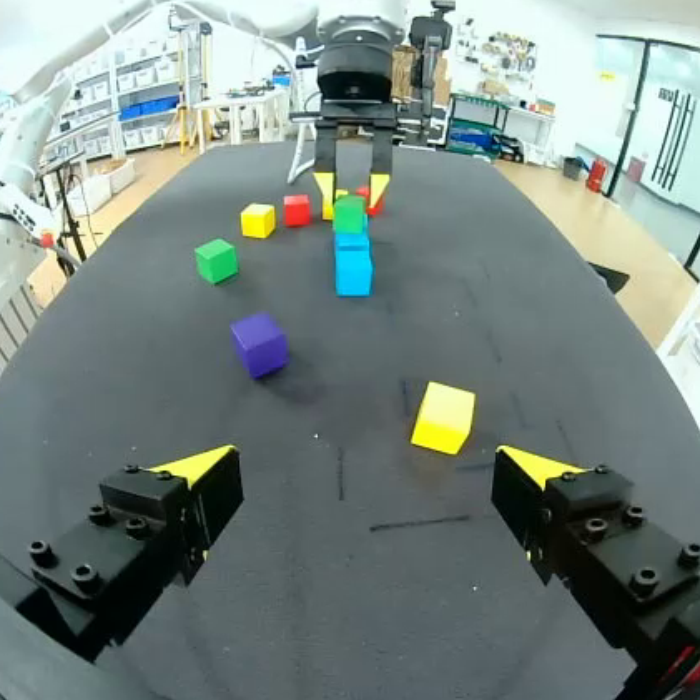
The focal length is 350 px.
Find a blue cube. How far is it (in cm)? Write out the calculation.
Position in the image: (353, 261)
Edge pixels: (354, 250), (354, 295)
Size in the image = 295 − 250 = 45 px
Real size ≈ 4.1 cm
Depth = focal length × real size ÷ size in the image = 350 × 4.1 ÷ 45 = 31.9 cm
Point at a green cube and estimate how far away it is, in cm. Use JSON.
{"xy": [215, 258], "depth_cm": 29.7}
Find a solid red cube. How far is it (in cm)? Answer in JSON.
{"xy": [296, 207], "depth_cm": 39.6}
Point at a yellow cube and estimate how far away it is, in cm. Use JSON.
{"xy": [444, 416], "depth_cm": 19.4}
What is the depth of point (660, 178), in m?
2.842
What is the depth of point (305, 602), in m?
0.133
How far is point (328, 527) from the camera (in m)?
0.167
